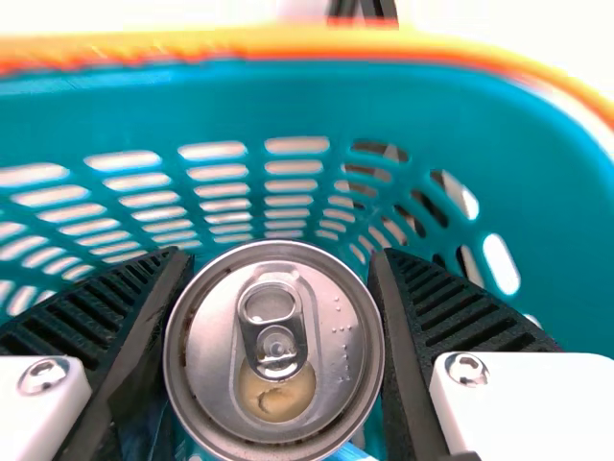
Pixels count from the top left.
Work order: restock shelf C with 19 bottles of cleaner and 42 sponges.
Question: depth from camera for point (489, 79)
Answer: 11.1 cm

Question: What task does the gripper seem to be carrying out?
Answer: Moving a drink can

Question: Relative to the camera, is point (314, 189) nearer than point (539, 66)? Write 1 for yes and 0 for no.
Answer: 0

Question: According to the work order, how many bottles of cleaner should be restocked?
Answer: The work order calls for 19 bottles of cleaner.

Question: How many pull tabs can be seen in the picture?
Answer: There is one pull tab.

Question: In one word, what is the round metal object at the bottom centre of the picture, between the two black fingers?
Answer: Can

Question: the depth at the can seen at (336, 384)?
Answer: 9.6 cm

